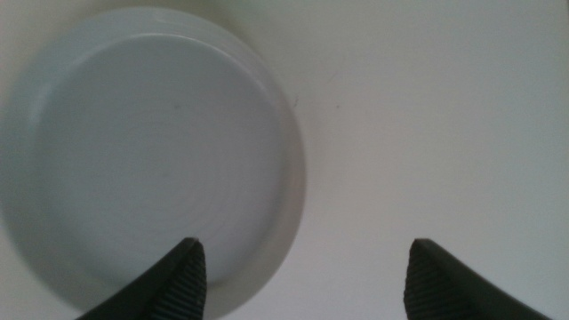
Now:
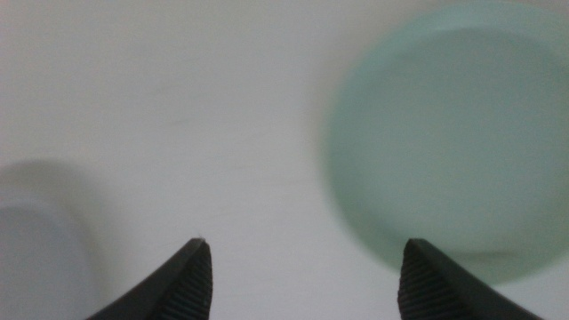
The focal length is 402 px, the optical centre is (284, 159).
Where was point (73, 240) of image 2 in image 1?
out of view
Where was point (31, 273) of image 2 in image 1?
out of view
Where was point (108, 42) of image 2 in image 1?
out of view
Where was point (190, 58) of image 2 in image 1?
out of view
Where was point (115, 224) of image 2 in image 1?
out of view
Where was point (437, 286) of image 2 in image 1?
on the gripper
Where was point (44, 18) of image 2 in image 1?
out of view
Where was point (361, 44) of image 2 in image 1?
out of view
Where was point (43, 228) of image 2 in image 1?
out of view
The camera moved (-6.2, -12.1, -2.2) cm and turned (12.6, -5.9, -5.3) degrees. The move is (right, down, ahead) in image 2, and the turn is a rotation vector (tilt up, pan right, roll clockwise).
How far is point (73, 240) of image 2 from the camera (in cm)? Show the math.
In image 1: out of view, so can't triangulate
Estimated depth ≈ 32.3 cm
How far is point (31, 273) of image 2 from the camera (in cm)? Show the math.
In image 1: out of view, so can't triangulate
Estimated depth ≈ 32.6 cm
